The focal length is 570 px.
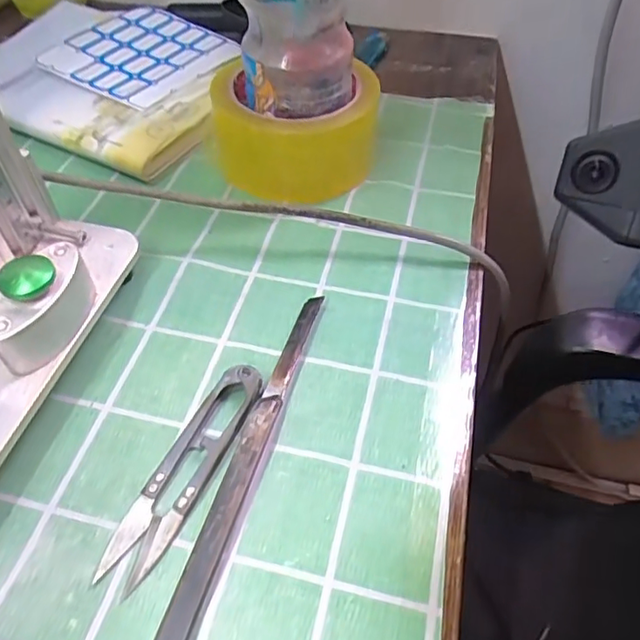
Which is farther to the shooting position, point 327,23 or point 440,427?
point 327,23

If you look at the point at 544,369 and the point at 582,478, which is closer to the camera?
the point at 544,369

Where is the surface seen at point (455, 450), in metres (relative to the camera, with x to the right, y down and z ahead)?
(0.058, 0.056, 0.243)

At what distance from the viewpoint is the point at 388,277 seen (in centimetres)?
30.7

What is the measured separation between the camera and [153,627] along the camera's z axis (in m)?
0.200

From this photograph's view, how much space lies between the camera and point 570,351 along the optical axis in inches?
13.10

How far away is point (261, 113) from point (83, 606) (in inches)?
10.25

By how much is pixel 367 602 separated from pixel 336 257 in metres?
0.179

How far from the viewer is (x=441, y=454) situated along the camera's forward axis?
0.795 ft

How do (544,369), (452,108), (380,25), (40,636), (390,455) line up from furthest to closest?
(380,25) > (452,108) > (544,369) > (390,455) > (40,636)

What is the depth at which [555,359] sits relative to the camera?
0.341 m

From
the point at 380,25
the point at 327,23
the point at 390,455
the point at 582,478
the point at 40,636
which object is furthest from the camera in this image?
the point at 582,478

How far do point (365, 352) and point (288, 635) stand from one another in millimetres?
127

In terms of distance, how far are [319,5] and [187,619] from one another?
28.2cm

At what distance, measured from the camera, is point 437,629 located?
0.198 metres

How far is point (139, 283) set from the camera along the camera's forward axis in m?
0.304

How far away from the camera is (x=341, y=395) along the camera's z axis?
0.860ft

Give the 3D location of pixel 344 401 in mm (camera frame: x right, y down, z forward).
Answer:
(11, 38, 260)

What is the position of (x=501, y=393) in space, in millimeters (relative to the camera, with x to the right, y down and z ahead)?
(120, 49, 373)

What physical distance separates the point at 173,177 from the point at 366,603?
0.269 meters

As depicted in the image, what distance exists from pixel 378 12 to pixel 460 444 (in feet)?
1.273

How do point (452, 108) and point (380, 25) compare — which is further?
point (380, 25)

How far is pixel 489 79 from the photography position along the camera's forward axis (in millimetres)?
436
